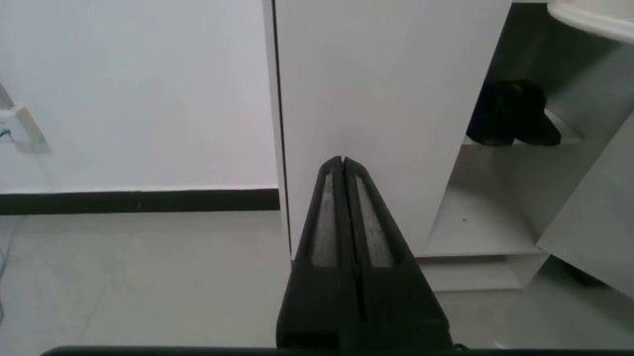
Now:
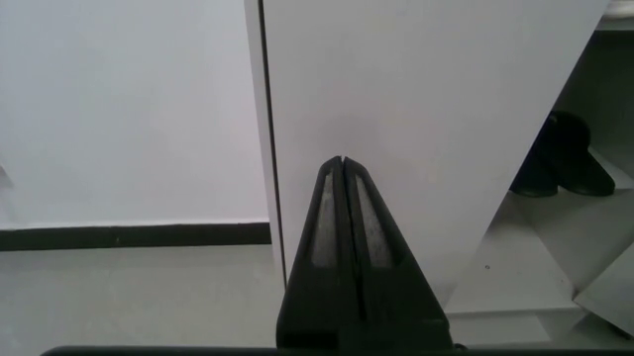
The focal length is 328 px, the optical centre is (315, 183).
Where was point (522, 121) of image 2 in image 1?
[471, 70]
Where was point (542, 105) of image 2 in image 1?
[484, 57]
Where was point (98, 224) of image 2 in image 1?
[122, 190]
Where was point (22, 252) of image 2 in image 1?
[54, 216]
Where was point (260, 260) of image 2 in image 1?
[265, 222]
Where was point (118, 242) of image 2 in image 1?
[139, 207]
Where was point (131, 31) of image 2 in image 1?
[161, 12]
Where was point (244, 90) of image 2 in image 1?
[254, 65]
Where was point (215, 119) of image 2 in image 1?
[229, 90]
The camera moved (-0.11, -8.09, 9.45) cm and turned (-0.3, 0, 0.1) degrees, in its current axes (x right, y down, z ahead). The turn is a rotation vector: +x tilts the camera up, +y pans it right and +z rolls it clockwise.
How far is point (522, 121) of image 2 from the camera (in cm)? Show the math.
In image 1: (471, 70)
Lens distortion: small
Corrected for the turn = (471, 70) rotated by (0.3, 0, -0.1) degrees = (471, 68)
Disparity in y = 68 - 121 = -53 px
Pixels from centre = 68 - 183 = -115 px
Depth = (focal length · move down - pixels from centre · move ahead) / disparity = (328 · (-8.09) - (-115) · 9.45) / (-53) = (-2653.52 - (-1086.75)) / (-53) = -1566.77 / (-53) = 29.6 cm
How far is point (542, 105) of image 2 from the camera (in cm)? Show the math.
In image 1: (484, 57)
Lens distortion: small
Corrected for the turn = (484, 57) rotated by (0.3, 0, -0.1) degrees = (484, 55)
Disparity in x = 484 - 542 = -58 px
Pixels from centre = 484 - 315 = 169 px
Depth = (focal length · move right - pixels from centre · move ahead) / disparity = (328 · (-0.11) - 169 · 9.45) / (-58) = (-36.08 - 1597.05) / (-58) = -1633.13 / (-58) = 28.2 cm
